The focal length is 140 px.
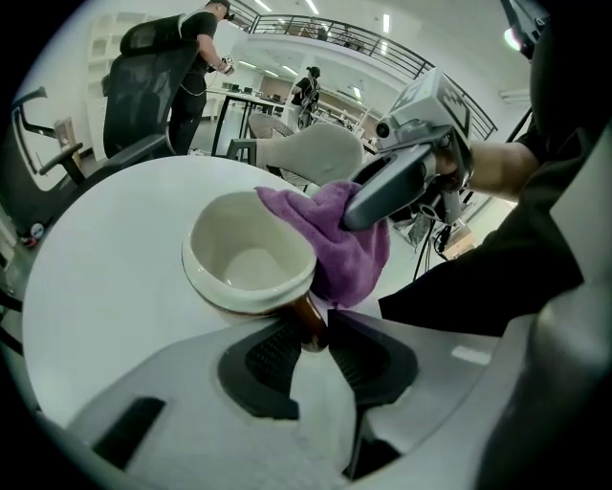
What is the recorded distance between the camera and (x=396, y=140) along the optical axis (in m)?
0.12

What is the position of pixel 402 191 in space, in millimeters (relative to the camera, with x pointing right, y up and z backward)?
(70, 39, -97)

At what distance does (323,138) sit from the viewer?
0.55 meters

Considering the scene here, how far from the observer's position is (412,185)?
0.10m

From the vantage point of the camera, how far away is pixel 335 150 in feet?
1.81

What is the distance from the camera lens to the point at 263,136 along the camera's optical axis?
2.423ft

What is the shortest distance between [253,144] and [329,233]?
0.61 m

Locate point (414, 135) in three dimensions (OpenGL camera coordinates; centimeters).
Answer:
(10.2, 10.6, -10.4)

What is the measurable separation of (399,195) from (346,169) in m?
0.54

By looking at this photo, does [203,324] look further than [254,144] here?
No

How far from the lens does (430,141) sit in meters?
0.09

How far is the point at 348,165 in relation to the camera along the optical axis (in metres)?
0.55

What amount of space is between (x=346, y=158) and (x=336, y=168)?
63 millimetres

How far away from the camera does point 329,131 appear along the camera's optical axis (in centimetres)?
53.0

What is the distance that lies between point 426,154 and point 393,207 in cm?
5.9
